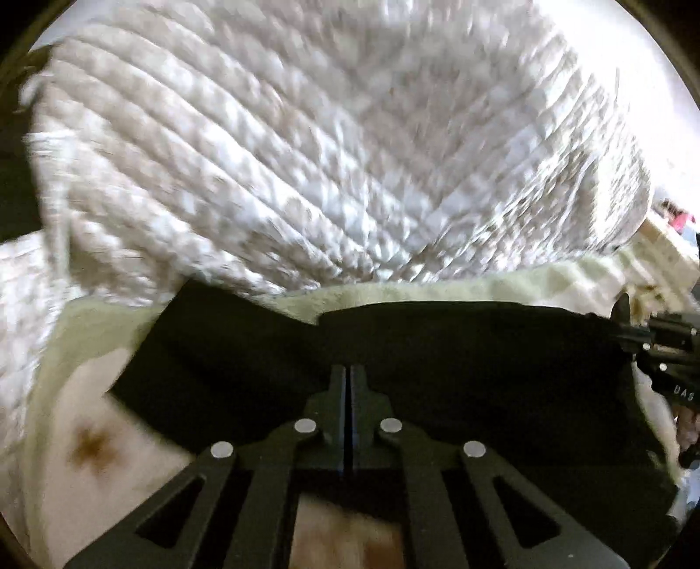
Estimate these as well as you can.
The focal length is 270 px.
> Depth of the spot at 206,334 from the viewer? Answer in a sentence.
The camera is 21.7 centimetres from the spot at 206,334.
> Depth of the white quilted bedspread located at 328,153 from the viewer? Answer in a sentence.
The camera is 25.1 centimetres from the white quilted bedspread located at 328,153.
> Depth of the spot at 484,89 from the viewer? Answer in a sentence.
The camera is 20.7 centimetres from the spot at 484,89.
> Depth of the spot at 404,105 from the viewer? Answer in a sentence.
The camera is 23.4 centimetres from the spot at 404,105.
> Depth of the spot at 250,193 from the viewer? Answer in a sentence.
The camera is 24.3 centimetres from the spot at 250,193.
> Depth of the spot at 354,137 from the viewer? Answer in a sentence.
The camera is 24.9 centimetres from the spot at 354,137.
